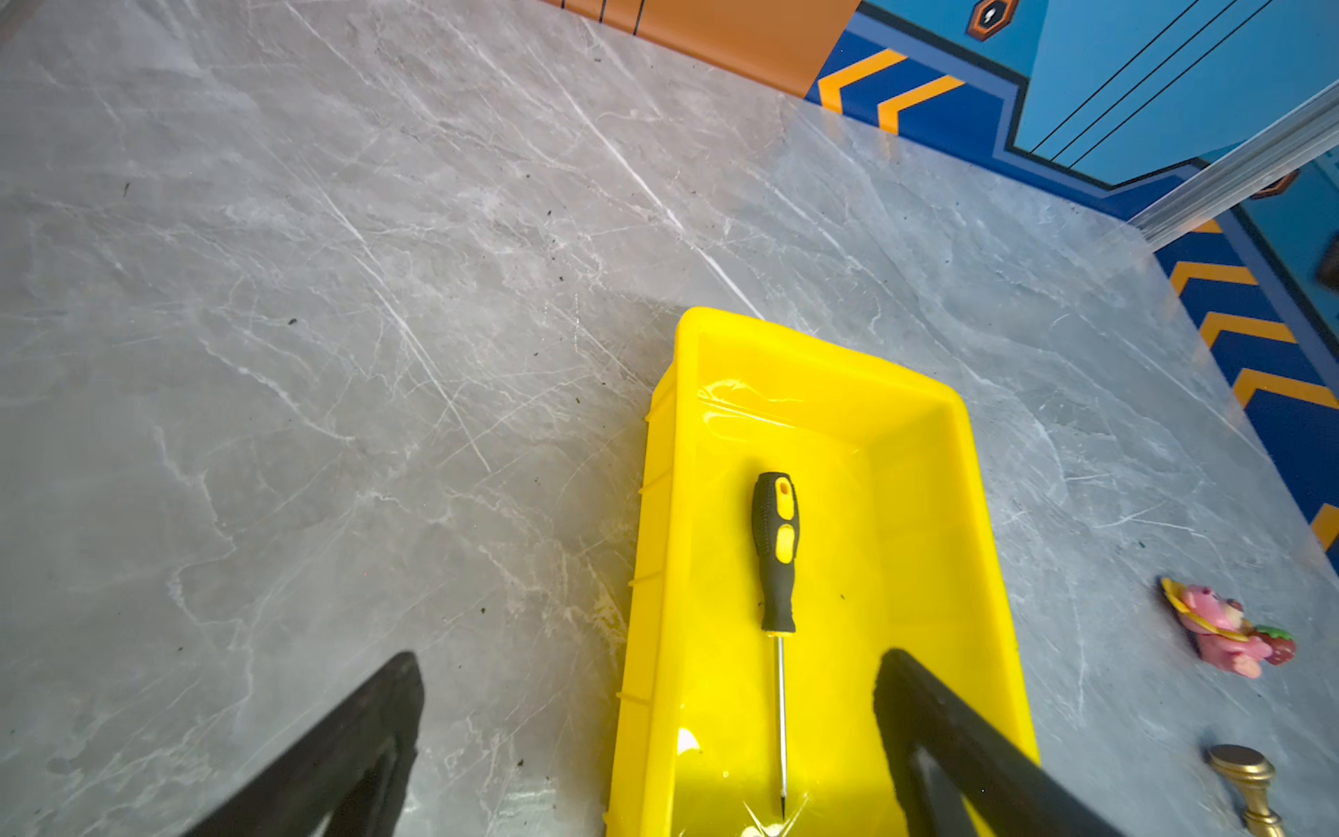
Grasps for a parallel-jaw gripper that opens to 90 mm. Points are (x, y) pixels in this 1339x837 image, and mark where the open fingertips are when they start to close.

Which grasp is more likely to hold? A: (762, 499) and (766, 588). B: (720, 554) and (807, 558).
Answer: B

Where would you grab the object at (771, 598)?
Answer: [[711, 546], [813, 556]]

